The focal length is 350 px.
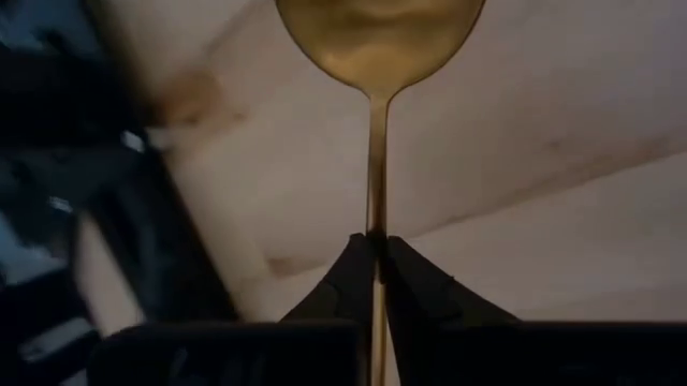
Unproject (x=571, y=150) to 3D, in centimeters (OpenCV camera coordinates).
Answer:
(9.1, -1.8, 14.0)

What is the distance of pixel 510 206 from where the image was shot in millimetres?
156

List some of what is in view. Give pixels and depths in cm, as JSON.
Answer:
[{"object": "golden spoon", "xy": [375, 43], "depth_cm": 9.6}]

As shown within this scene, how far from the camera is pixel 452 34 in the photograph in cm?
9.3

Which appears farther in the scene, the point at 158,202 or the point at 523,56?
the point at 158,202

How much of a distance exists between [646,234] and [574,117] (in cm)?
5.4

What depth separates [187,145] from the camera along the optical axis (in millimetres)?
234

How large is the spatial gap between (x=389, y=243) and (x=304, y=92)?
4.58 inches

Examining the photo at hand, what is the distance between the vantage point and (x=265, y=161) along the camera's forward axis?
209 mm

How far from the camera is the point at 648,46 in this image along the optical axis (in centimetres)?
12.1

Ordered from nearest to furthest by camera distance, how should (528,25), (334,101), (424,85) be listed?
(528,25)
(424,85)
(334,101)

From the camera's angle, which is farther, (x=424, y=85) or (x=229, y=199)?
(x=229, y=199)

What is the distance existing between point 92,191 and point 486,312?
28.7cm

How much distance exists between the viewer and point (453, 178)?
0.536 feet

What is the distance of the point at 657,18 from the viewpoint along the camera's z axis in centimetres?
11.9

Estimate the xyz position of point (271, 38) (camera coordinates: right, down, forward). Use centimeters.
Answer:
(-4.0, -8.5, 18.5)

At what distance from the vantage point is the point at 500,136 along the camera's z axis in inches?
5.89

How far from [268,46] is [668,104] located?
17.6 centimetres
